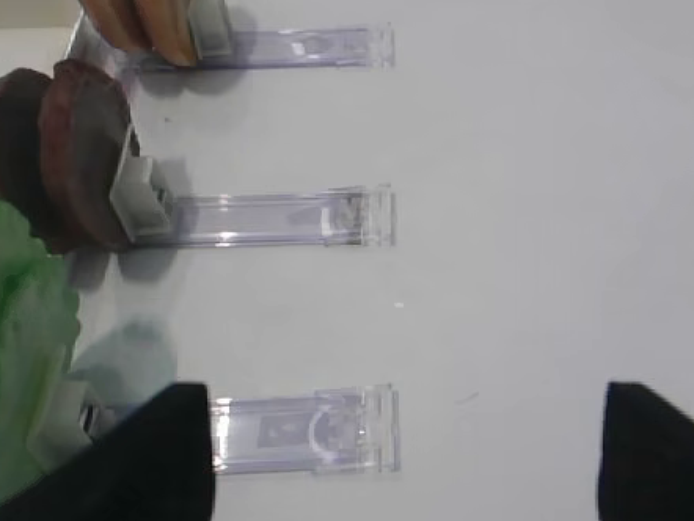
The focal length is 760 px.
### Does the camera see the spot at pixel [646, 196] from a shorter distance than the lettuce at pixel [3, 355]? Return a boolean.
False

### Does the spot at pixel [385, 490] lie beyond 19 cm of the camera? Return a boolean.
True

